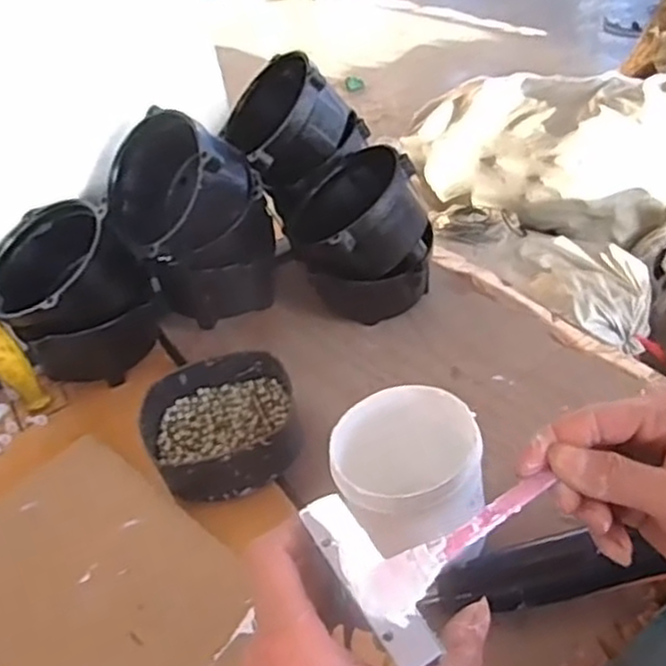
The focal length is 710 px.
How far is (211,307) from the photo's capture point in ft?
2.365

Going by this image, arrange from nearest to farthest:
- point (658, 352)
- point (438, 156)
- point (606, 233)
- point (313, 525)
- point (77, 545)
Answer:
point (313, 525) → point (77, 545) → point (658, 352) → point (606, 233) → point (438, 156)

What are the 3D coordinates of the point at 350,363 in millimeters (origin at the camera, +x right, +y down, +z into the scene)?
(21, 29, 674)

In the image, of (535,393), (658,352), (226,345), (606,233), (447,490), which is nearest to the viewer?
(447,490)

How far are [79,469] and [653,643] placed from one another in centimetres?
45.1

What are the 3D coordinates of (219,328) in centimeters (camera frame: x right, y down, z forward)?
(-11.3, -0.5, 76.3)

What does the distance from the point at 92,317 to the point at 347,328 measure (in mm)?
237

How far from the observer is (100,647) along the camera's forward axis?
0.482 metres

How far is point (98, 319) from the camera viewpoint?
68.3cm

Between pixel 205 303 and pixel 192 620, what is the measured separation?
1.056ft

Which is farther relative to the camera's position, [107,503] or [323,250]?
[323,250]

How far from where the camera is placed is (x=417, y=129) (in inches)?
75.28

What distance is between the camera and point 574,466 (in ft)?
1.041

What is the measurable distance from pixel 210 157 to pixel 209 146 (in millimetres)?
16

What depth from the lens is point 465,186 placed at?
1.812m

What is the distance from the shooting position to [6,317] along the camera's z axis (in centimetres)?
66.6

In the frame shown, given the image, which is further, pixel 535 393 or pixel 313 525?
pixel 535 393

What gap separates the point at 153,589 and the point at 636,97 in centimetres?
146.9

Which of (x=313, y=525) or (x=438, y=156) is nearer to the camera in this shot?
(x=313, y=525)

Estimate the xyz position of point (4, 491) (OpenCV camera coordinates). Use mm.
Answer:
(-264, 130, 620)

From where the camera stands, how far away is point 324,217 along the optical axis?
0.727m

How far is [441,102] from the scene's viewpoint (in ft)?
6.239

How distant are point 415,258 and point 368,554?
401mm
